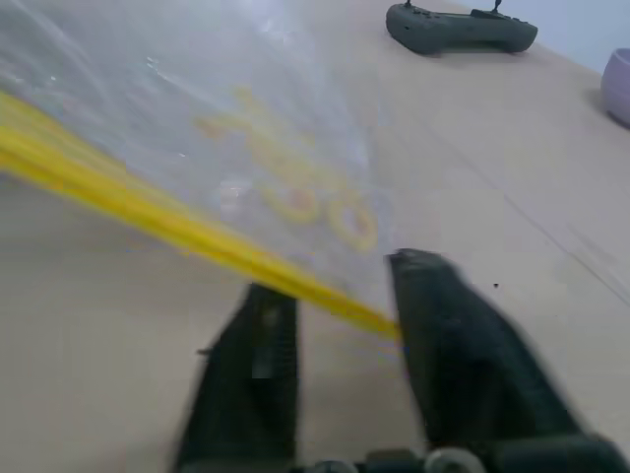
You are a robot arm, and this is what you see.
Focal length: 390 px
Which one's nearer, the point at 269,296 or the point at 557,241? The point at 269,296.
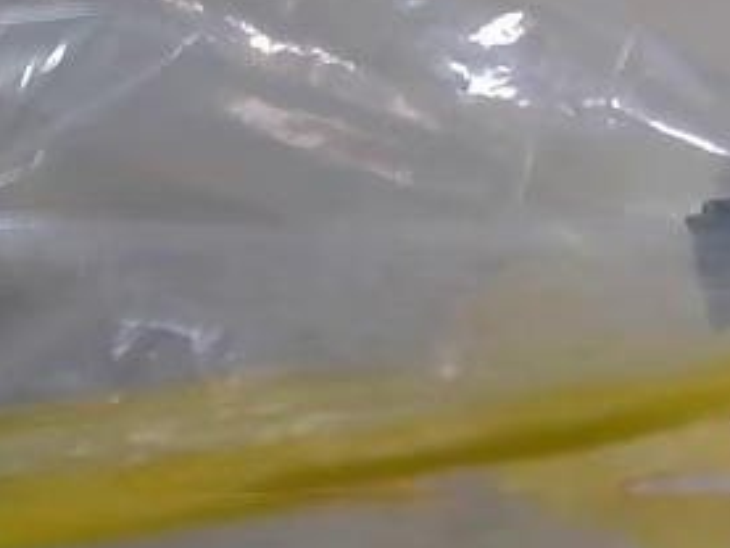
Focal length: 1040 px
Which one's nearer, the point at 604,541 or the point at 357,391? The point at 357,391.
